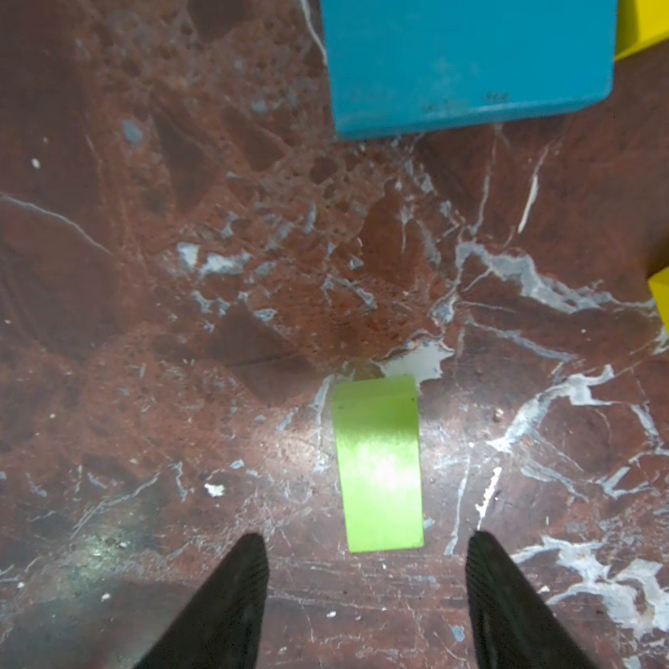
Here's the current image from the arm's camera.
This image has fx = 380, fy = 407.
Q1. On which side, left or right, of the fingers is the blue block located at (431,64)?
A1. right

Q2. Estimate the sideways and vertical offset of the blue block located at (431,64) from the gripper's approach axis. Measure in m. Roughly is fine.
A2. right: 0.01m and up: 0.10m

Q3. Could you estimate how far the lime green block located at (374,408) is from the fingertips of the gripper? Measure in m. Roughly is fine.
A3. 0.03m

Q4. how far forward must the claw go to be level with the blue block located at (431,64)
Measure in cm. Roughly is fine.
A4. 3cm

